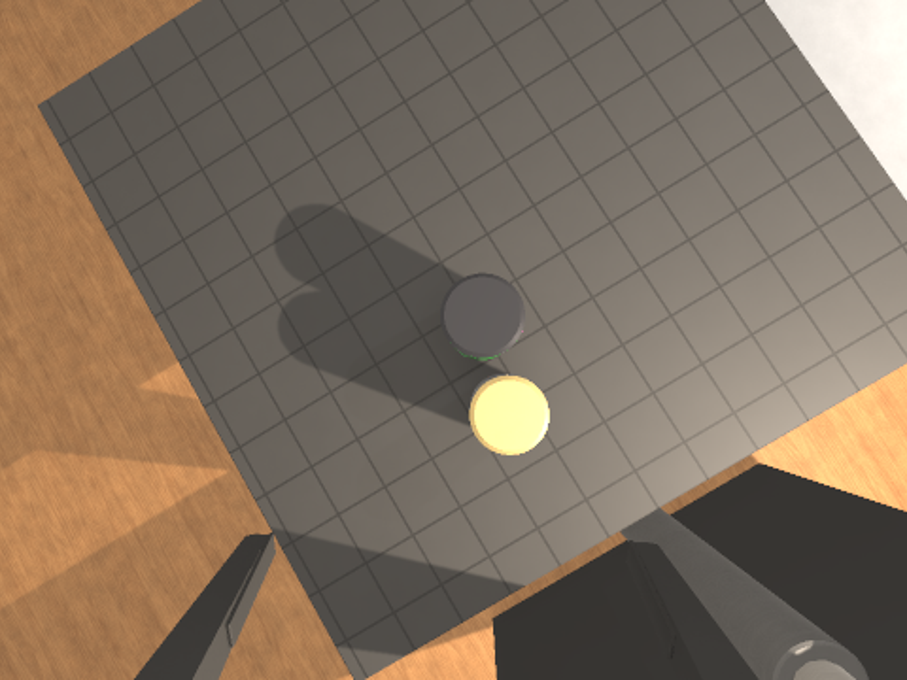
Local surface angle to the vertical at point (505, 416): 90 deg
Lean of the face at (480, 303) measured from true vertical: 90 deg
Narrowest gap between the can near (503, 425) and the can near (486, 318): 1.7 cm
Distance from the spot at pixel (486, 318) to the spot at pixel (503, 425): 9.2 cm
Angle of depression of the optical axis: 86 deg
